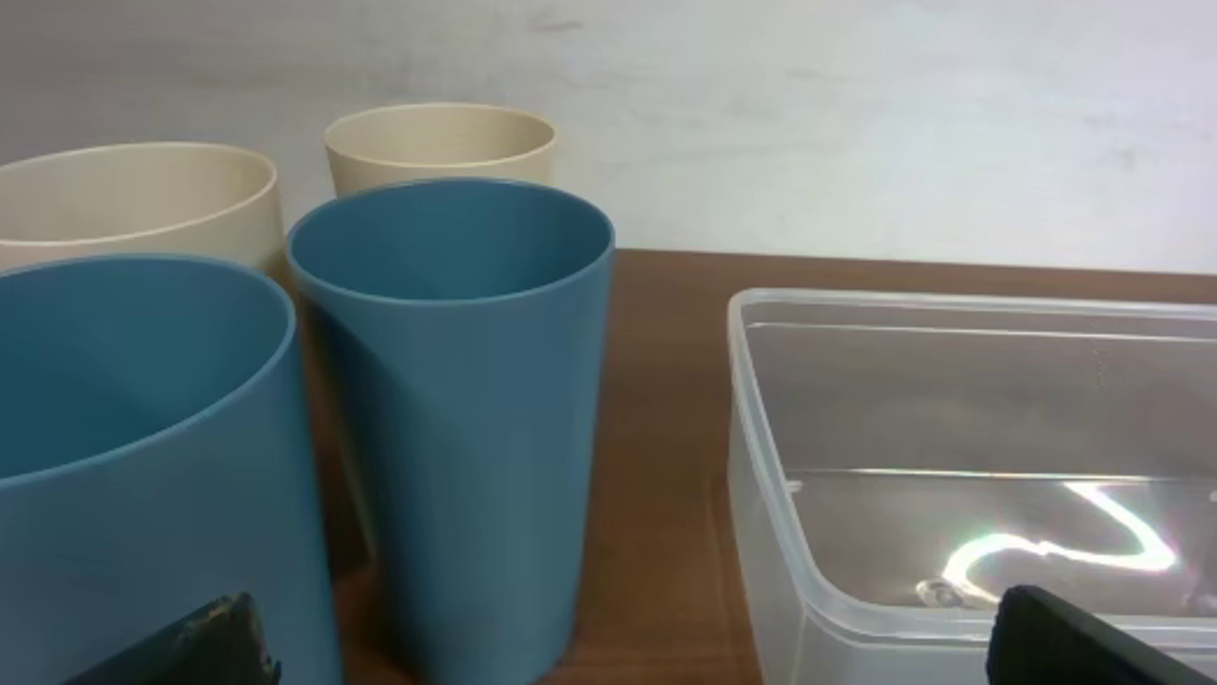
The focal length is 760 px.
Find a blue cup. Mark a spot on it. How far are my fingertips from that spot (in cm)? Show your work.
Where the fingertips would meet: pixel (630, 630), depth ≈ 9.5 cm
Blue cup: pixel (454, 268), depth ≈ 25.9 cm
Forward = object depth - fingertip depth = 25.9 - 9.5 = 16.4 cm
Right of the fingertips ≈ -6.2 cm
Down from the fingertips ≈ -6.6 cm
Distance = √(forward² + right² + down²) = √(16.4² + (-6.2)² + (-6.6)²) = 18.7 cm
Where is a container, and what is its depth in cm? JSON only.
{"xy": [1113, 453], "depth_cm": 38.7}
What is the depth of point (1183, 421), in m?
0.376
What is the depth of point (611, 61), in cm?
54.4
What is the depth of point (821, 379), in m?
0.356
